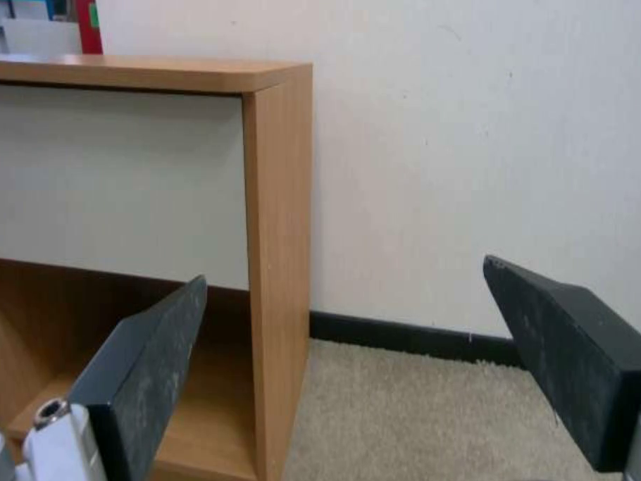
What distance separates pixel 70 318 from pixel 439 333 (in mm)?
734

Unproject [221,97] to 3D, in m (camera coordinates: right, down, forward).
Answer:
(-0.092, -0.100, 0.318)

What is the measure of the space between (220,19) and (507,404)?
0.788m

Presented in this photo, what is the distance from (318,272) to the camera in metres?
0.772

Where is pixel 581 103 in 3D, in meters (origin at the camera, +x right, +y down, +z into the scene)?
(0.465, -0.183, 0.608)

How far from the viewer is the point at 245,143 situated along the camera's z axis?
33.3cm

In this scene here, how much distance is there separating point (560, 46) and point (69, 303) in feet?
2.979

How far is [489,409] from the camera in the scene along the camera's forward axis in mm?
665

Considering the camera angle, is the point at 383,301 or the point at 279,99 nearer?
the point at 279,99

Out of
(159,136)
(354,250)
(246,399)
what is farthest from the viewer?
(354,250)

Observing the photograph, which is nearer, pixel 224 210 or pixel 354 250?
pixel 224 210

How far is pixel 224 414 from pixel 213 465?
7.0 centimetres

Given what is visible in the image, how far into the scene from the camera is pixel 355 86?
64.4 cm

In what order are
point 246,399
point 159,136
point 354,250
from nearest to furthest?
point 159,136, point 246,399, point 354,250

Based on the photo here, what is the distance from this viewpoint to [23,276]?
0.498 meters

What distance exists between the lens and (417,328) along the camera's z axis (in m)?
0.784

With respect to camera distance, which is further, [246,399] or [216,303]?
[216,303]

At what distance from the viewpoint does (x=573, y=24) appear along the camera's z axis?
0.573 meters

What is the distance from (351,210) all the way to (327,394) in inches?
11.11

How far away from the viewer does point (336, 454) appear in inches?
22.62

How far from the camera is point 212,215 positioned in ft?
1.192

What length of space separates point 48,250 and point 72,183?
0.083m

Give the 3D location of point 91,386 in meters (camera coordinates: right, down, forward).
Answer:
(-0.051, 0.025, 0.076)
